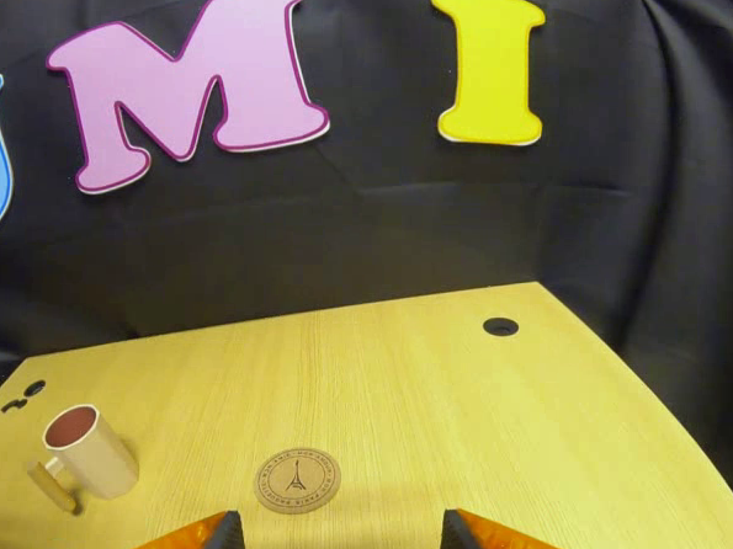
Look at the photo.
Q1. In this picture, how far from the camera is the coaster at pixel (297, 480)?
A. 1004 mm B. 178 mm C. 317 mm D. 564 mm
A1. C

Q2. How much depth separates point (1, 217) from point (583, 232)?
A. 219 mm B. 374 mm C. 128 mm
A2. A

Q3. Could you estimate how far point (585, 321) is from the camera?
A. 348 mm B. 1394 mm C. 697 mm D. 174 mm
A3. C

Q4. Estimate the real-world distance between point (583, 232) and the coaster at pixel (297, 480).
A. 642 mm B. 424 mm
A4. A

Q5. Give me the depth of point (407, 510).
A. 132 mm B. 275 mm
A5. B

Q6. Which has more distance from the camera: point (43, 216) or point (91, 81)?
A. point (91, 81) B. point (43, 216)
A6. B

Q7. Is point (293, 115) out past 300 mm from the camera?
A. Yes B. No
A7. A

